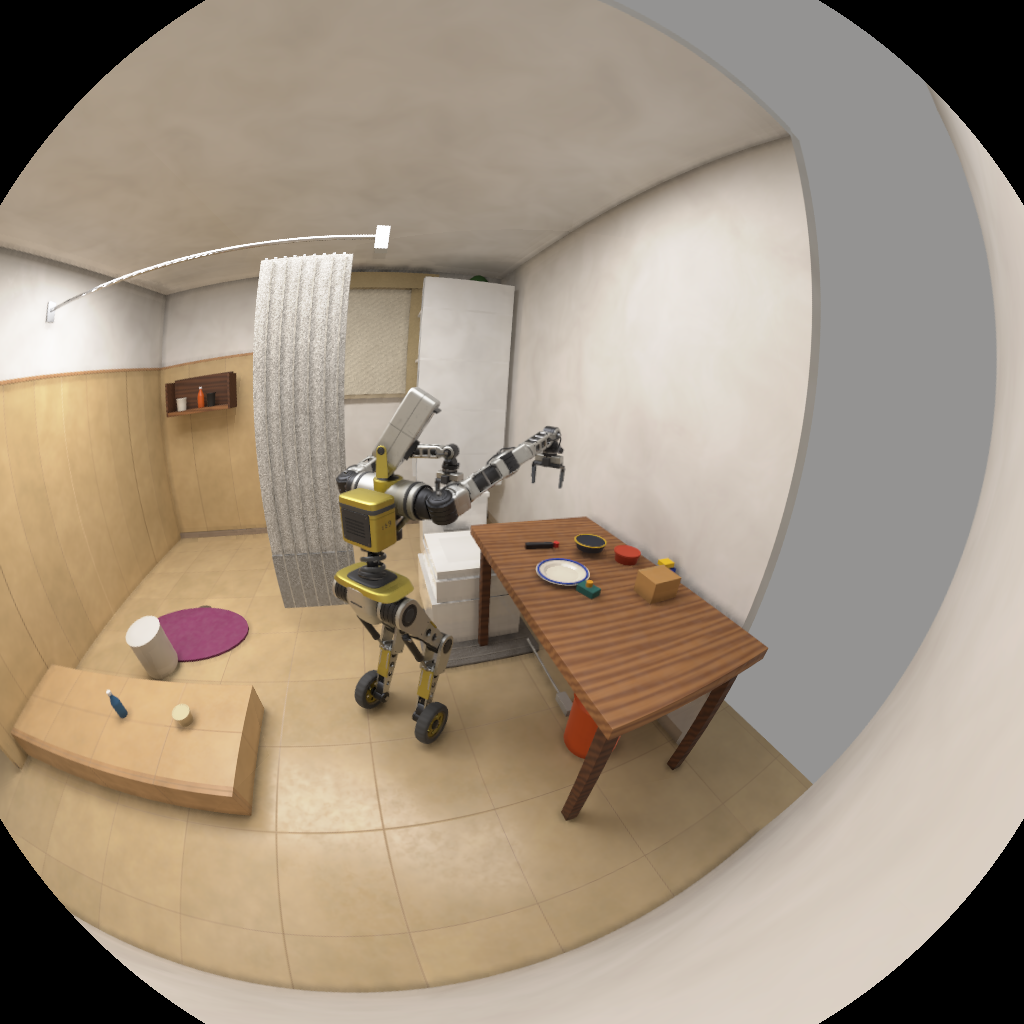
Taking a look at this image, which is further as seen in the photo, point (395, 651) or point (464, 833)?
point (395, 651)

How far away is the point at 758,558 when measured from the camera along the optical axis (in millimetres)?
1058

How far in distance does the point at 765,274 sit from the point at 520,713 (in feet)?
7.090

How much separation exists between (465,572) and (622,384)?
1.312 meters

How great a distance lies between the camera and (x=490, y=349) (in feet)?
9.641

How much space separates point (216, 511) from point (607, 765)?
4.093 meters

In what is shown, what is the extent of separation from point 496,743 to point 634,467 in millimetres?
1479

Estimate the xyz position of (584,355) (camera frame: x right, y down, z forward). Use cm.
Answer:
(44.0, -95.0, 201.4)

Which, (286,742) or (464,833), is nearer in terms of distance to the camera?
(464,833)

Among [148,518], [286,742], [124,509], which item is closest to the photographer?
[286,742]

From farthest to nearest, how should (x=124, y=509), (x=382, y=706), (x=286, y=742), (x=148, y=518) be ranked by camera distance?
(x=148, y=518), (x=124, y=509), (x=382, y=706), (x=286, y=742)

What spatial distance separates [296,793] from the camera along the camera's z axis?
3.200ft

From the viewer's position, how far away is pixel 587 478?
2.114 m

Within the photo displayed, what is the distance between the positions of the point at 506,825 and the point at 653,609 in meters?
1.031

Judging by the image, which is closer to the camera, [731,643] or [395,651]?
[731,643]

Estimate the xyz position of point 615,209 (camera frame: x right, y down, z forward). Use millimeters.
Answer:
(590, -1724, 1480)

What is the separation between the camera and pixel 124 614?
60.87 inches

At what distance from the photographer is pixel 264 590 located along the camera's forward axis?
90.38 inches

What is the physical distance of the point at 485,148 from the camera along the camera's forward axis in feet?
3.348

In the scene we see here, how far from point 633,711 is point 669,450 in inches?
43.45

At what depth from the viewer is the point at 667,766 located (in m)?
1.265

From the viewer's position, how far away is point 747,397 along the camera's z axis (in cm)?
104.6

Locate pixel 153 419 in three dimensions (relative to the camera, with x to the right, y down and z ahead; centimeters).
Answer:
(-353.8, -91.3, 219.9)
